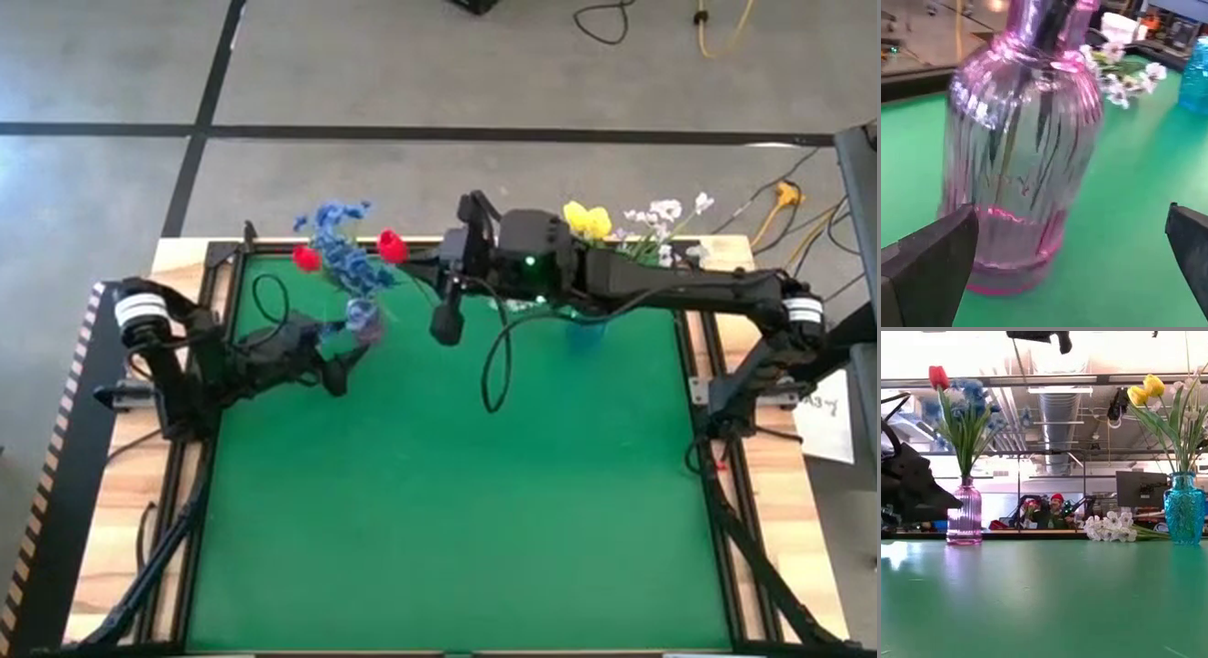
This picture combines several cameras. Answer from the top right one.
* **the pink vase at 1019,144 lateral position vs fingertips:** Left by 21 mm.
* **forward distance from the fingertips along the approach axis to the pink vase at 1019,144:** 7 mm.
